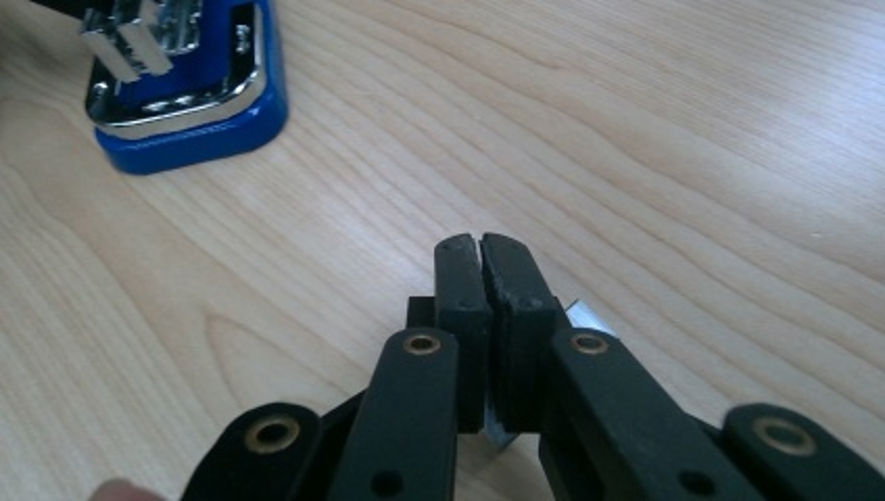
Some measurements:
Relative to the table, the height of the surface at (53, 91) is 0.0 in.
